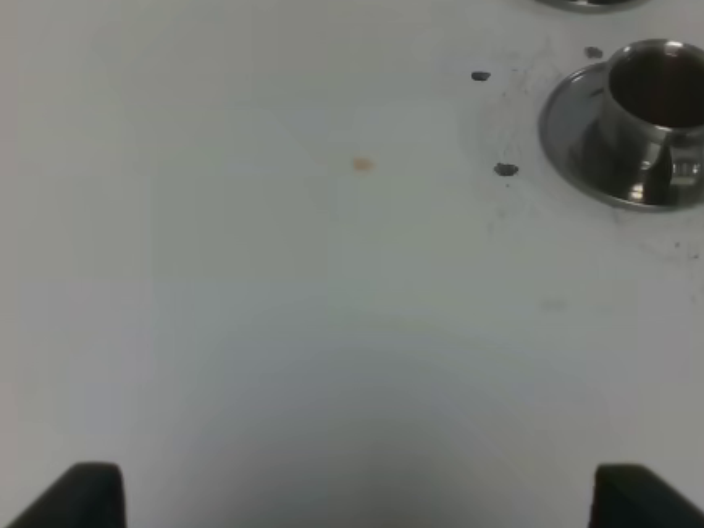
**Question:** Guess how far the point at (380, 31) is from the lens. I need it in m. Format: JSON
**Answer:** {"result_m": 0.521}

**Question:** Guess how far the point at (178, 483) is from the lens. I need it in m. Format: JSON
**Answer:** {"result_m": 0.379}

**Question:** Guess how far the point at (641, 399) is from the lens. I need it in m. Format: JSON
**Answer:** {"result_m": 0.403}

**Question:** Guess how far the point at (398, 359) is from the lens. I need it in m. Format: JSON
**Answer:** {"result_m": 0.411}

